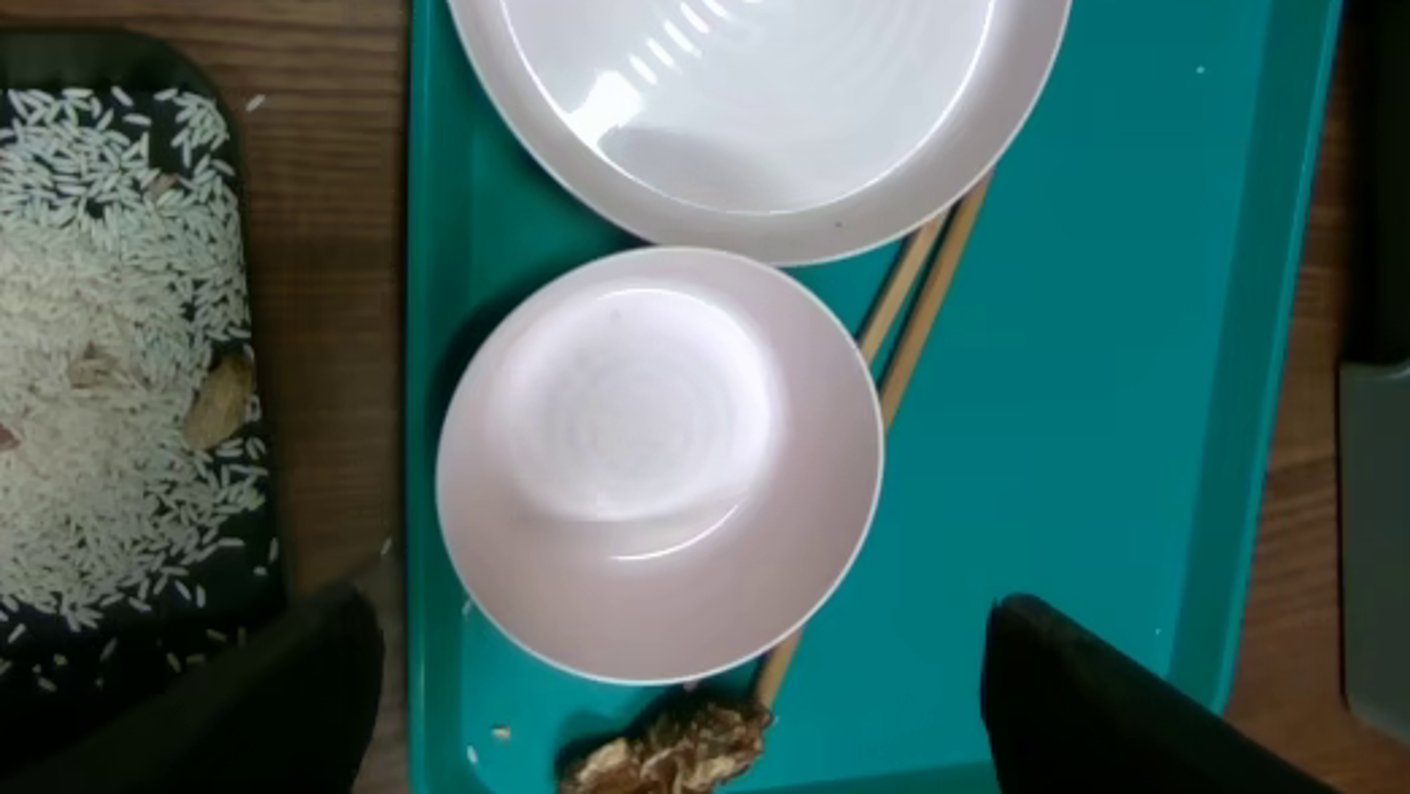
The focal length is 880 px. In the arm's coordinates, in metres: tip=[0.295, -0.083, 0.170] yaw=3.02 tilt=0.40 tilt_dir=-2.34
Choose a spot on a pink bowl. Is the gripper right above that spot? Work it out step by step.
Pink bowl: pixel (660, 465)
Going straight down, the gripper lands at: (541, 356)
Error right in the image ≈ 0.037 m
Error up in the image ≈ -0.038 m
Image right, in the arm's axes = (cos(yaw), sin(yaw)) = (cos(3.02), sin(3.02)) = (-0.993, 0.121)
Image up, in the arm's axes = (-sin(yaw), cos(yaw)) = (-0.121, -0.993)
Move = error right * image right + error up * image up = 0.037 * (-0.993, 0.121) + (-0.038) * (-0.121, -0.993) = (-0.032, 0.042) m
Target = tip + move = (0.295, -0.083) + (-0.032, 0.042) = (0.263, -0.041) m
Distance to move = sqrt((-0.032)^2 + 0.042^2) = 0.053 m
Lined up (within 0.02 m)? 0.053 >= 0.02, so no
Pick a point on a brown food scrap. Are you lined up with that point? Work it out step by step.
Brown food scrap: pixel (663, 746)
Going straight down, the gripper lands at: (541, 356)
Error right in the image ≈ 0.036 m
Error up in the image ≈ -0.127 m
Image right, in the arm's axes = (cos(yaw), sin(yaw)) = (cos(3.02), sin(3.02)) = (-0.993, 0.121)
Image up, in the arm's axes = (-sin(yaw), cos(yaw)) = (-0.121, -0.993)
Move = error right * image right + error up * image up = 0.036 * (-0.993, 0.121) + (-0.127) * (-0.121, -0.993) = (-0.020, 0.130) m
Target = tip + move = (0.295, -0.083) + (-0.020, 0.130) = (0.275, 0.047) m
Distance to move = sqrt((-0.020)^2 + 0.130^2) = 0.132 m
Lined up (within 0.02 m)? 0.132 >= 0.02, so no
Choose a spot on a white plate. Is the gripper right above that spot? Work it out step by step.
White plate: pixel (749, 17)
Going straight down, the gripper lands at: (541, 356)
Error right in the image ≈ 0.063 m
Error up in the image ≈ 0.098 m
Image right, in the arm's axes = (cos(yaw), sin(yaw)) = (cos(3.02), sin(3.02)) = (-0.993, 0.121)
Image up, in the arm's axes = (-sin(yaw), cos(yaw)) = (-0.121, -0.993)
Move = error right * image right + error up * image up = 0.063 * (-0.993, 0.121) + 0.098 * (-0.121, -0.993) = (-0.074, -0.090) m
Target = tip + move = (0.295, -0.083) + (-0.074, -0.090) = (0.221, -0.173) m
Distance to move = sqrt((-0.074)^2 + (-0.090)^2) = 0.117 m
Lined up (within 0.02 m)? 0.117 >= 0.02, so no
